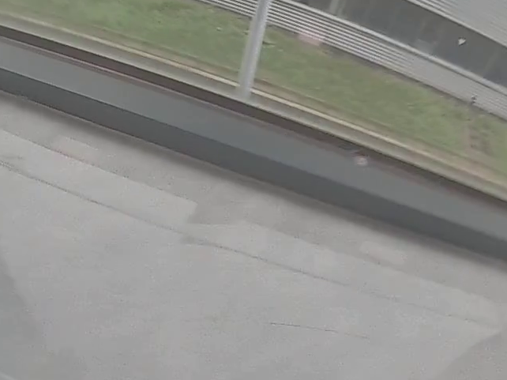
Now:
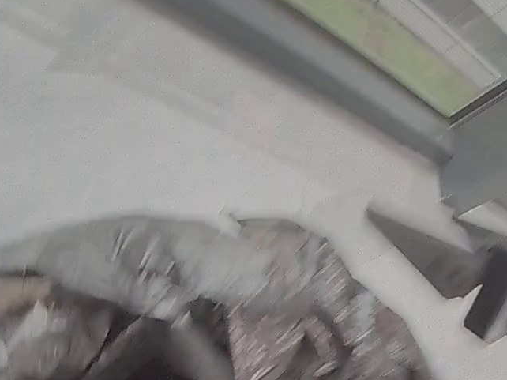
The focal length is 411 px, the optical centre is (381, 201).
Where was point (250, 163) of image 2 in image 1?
[457, 343]
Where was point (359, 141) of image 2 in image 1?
out of view
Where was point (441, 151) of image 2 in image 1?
out of view
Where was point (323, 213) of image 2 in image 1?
out of view
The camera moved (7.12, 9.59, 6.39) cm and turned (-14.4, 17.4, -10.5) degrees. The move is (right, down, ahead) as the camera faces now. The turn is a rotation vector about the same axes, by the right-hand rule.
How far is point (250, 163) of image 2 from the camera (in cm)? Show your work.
Same point in image 1: (457, 343)
Lens distortion: too large to triangulate
Estimated depth: about 48.0 cm
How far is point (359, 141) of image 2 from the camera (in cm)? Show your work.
Same point in image 1: out of view, so can't triangulate
Estimated depth: about 64.0 cm
